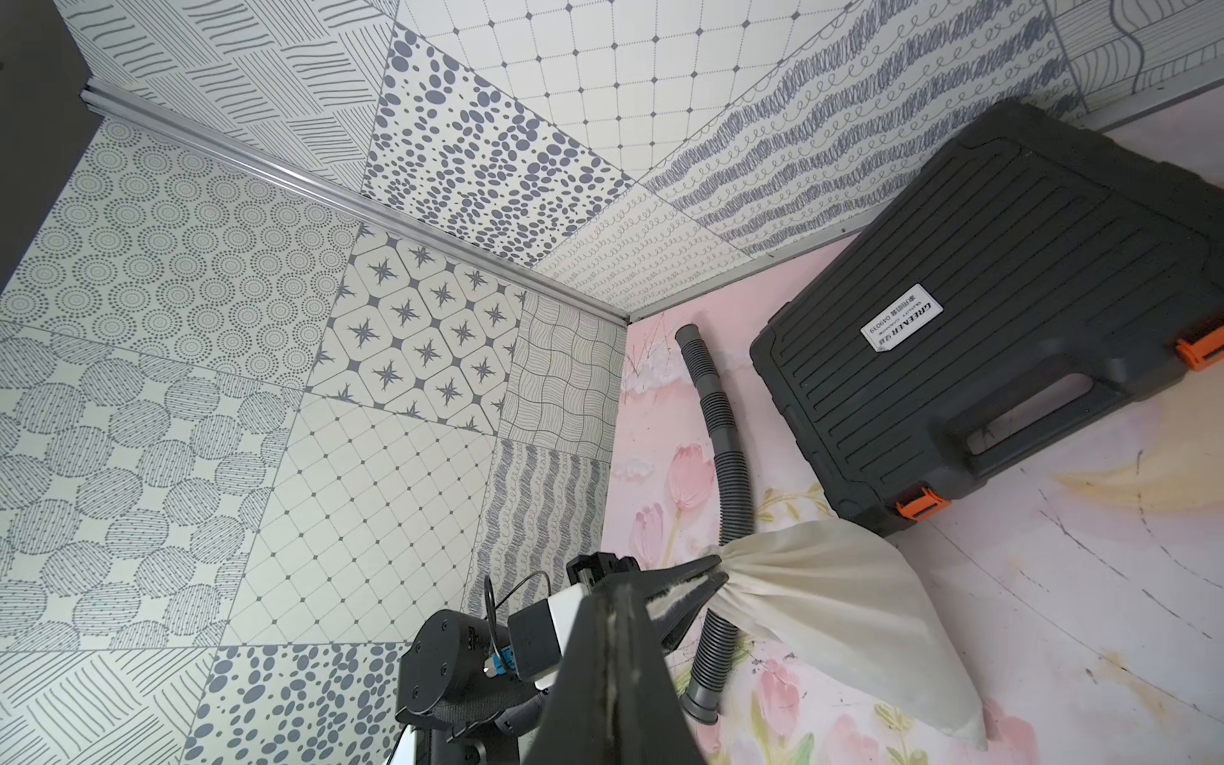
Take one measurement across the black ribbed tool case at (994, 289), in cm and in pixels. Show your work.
Physical size: about 28.5 cm
Edges: (927, 164), (1071, 431)
Apparent size = sqrt((1071 - 927)^2 + (431 - 164)^2) = 303 px
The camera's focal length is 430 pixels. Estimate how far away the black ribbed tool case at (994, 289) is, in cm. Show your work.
Distance = focal length * physical size / apparent size = 430 * 28.5 / 303 = 40.4 cm
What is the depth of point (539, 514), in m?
0.916
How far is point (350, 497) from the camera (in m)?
0.727
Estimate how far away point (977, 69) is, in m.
0.418
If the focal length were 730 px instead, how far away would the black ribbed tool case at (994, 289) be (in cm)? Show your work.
Distance = focal length * physical size / apparent size = 730 * 28.5 / 303 = 68.7 cm
